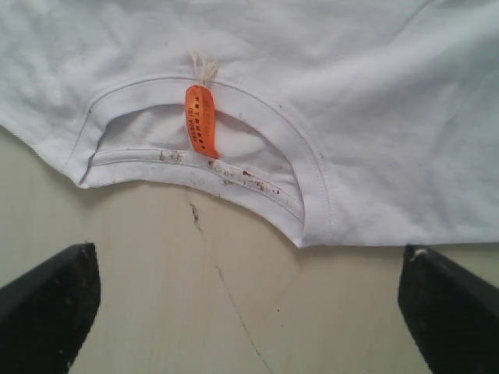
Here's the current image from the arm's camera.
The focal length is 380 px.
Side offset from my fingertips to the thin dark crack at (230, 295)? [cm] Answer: left by 1.5
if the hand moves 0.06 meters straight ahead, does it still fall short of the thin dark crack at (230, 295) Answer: yes
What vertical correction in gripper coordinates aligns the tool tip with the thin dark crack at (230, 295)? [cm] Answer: down by 11.6
